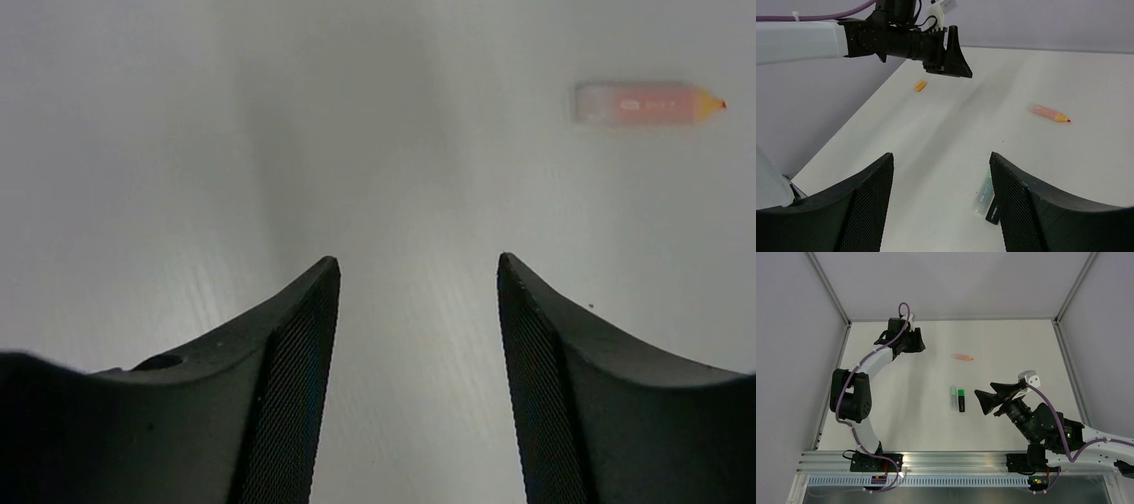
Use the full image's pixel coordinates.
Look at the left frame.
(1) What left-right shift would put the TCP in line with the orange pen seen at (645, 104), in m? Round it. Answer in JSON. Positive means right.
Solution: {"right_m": 0.13}
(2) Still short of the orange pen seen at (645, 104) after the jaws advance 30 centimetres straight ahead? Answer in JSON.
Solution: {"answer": false}
